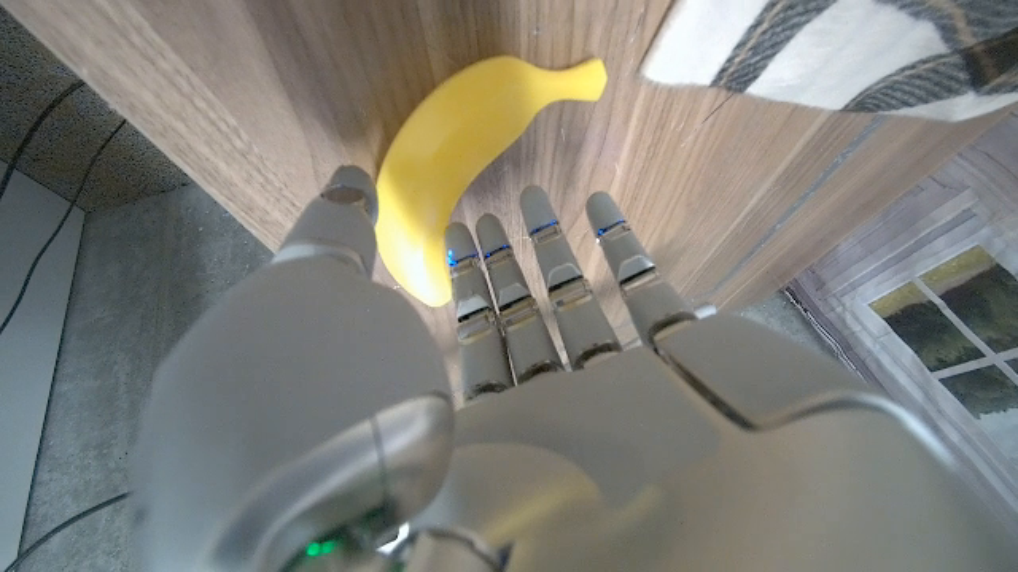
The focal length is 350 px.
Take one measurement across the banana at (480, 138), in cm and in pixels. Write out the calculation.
True size ~ 11.1 cm
Edge pixels: (387, 264), (534, 67)
Apparent size = sqrt((534 - 387)**2 + (264 - 67)**2) = 246 px
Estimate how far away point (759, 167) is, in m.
0.303
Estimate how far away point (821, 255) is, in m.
0.644
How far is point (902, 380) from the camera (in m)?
0.602
